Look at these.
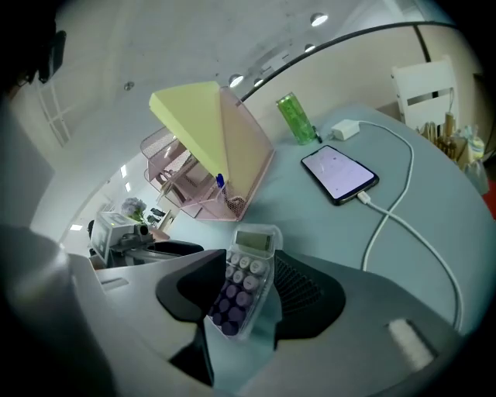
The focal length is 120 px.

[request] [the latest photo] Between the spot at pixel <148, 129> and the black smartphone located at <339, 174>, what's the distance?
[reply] 3607 mm
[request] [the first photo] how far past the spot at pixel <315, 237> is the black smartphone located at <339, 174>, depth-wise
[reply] 27 mm
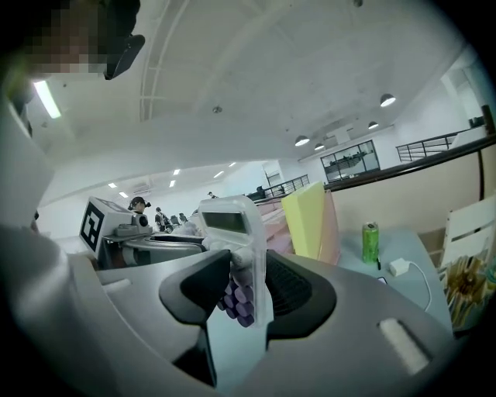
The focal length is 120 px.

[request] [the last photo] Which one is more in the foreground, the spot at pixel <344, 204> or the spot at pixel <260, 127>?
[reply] the spot at pixel <344, 204>
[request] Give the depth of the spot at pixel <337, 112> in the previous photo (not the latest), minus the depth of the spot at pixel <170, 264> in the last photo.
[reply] 267 mm
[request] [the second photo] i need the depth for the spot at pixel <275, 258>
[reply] 82 mm
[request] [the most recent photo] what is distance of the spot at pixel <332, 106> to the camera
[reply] 3272 mm
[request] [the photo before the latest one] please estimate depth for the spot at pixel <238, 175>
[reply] 288 mm
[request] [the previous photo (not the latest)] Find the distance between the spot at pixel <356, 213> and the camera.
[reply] 112 mm
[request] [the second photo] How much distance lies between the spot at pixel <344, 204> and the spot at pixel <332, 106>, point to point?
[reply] 5114 mm
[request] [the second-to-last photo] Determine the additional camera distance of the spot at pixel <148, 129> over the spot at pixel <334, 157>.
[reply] 1937 mm
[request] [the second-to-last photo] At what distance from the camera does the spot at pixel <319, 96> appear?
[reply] 356 mm
